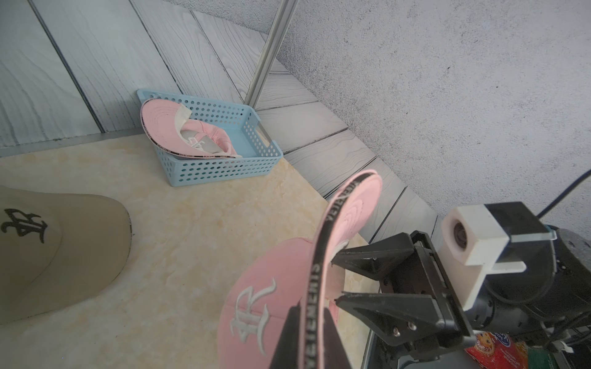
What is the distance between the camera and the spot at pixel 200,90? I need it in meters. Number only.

0.565

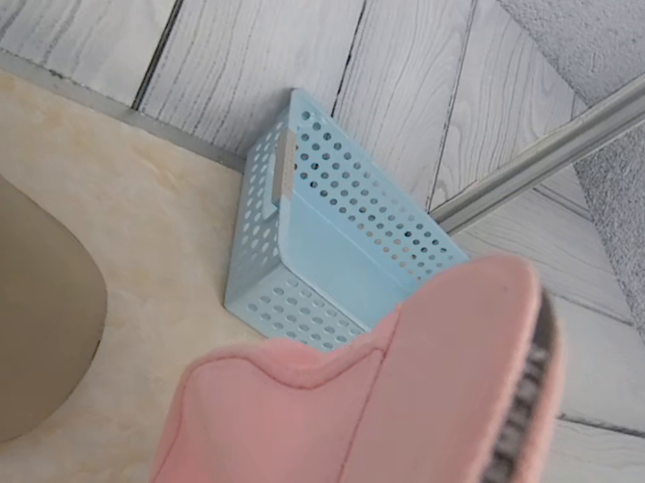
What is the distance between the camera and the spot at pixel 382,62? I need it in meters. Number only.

0.621

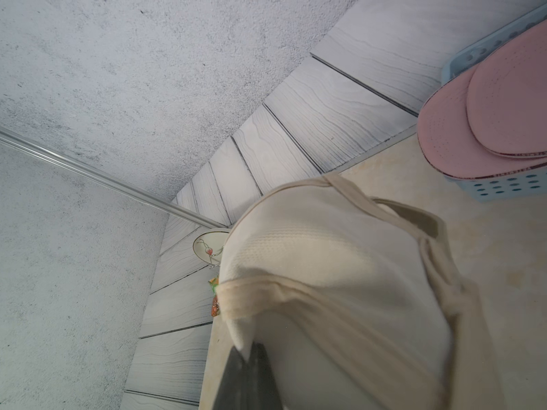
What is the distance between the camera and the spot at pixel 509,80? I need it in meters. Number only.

0.315

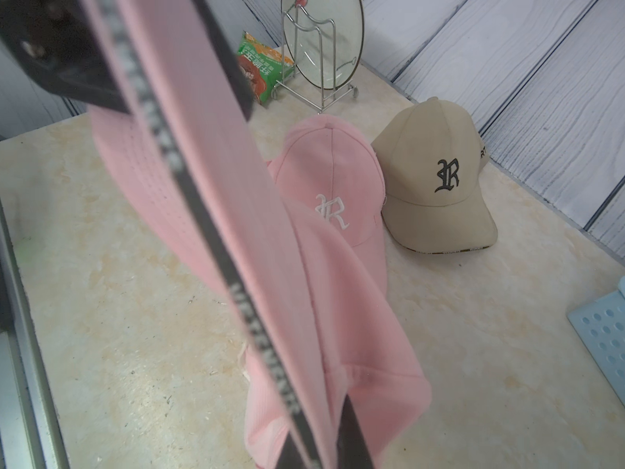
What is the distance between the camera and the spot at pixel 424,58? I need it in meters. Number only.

0.516

